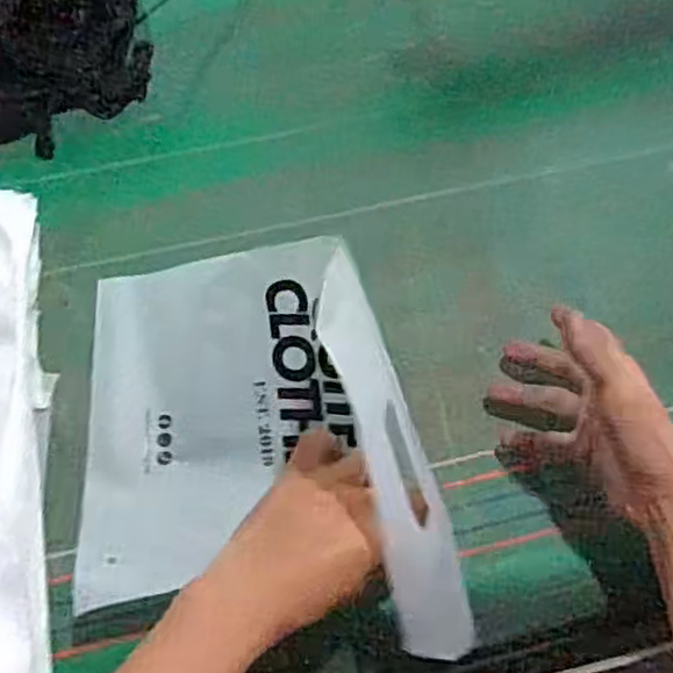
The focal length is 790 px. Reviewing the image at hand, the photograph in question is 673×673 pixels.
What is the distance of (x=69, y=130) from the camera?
2.315ft

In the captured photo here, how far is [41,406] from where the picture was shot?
1.953 ft

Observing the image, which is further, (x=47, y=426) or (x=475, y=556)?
(x=47, y=426)

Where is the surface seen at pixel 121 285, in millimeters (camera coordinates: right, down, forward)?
(-164, -40, 623)

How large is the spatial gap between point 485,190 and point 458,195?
2.3 cm

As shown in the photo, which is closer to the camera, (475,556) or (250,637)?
(250,637)

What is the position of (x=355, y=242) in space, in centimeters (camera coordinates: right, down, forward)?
(1.6, -7.8, 65.2)

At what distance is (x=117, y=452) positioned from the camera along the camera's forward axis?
58.3 centimetres

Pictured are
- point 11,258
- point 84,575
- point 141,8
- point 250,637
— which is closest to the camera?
point 250,637

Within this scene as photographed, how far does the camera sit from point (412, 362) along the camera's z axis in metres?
0.609

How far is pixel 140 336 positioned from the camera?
61.2cm

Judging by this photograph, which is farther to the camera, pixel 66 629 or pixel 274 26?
pixel 274 26

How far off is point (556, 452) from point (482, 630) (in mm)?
126

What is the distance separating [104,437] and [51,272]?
0.494ft

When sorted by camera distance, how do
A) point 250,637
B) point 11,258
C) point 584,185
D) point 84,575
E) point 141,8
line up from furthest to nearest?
1. point 141,8
2. point 584,185
3. point 11,258
4. point 84,575
5. point 250,637

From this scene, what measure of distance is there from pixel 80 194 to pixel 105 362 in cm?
17.0

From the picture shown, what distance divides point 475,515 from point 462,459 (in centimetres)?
4.1

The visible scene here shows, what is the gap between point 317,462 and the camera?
0.489m

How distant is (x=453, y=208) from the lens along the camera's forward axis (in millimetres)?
648

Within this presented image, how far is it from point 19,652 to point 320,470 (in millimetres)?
220

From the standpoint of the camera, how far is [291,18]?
2.427 feet

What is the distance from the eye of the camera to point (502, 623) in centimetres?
51.9

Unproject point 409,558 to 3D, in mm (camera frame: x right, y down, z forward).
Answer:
(42, 123, 449)
